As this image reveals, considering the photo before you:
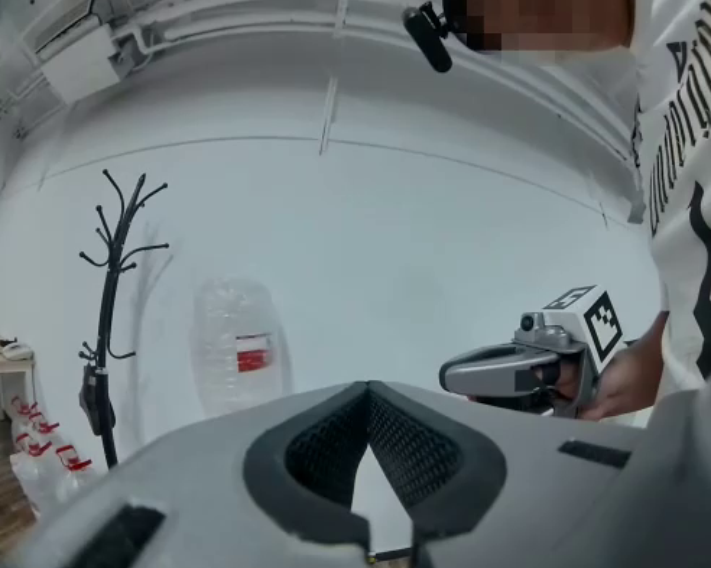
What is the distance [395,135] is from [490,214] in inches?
28.25

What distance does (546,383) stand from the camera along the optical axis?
0.14 meters

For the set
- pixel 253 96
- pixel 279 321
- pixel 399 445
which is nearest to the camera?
pixel 399 445

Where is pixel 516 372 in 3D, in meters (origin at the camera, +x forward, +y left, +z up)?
(0.149, -0.133, -0.075)

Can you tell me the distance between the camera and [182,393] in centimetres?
73.5

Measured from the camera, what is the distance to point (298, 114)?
1071 mm

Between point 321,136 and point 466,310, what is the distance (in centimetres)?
116.9

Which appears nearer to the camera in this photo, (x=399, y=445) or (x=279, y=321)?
(x=399, y=445)

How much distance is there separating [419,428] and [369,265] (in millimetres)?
877

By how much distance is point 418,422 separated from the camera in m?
0.07

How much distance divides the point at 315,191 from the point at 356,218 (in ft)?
0.79

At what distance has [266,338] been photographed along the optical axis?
25.67 inches

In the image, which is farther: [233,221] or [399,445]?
[233,221]

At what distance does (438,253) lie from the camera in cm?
97.9

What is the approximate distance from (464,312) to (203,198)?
136.8cm

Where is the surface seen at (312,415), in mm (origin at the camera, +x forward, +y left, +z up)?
(77, 17, -51)

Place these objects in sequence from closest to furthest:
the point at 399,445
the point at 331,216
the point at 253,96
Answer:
the point at 399,445 → the point at 331,216 → the point at 253,96

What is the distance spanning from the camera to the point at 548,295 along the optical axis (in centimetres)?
100.8

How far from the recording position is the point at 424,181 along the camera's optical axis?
1.06 meters

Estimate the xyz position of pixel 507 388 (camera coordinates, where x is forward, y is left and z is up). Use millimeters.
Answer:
(150, -126, -88)

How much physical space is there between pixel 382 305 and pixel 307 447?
0.85 m

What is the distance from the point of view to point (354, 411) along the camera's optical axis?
3.62 inches

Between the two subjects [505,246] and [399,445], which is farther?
[505,246]
